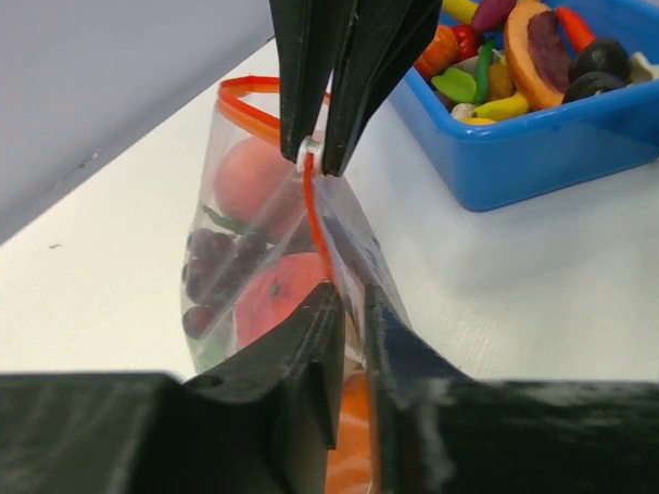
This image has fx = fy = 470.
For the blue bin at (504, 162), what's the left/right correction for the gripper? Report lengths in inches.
right by 5.1 in

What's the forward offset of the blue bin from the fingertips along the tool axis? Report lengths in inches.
10.1 in

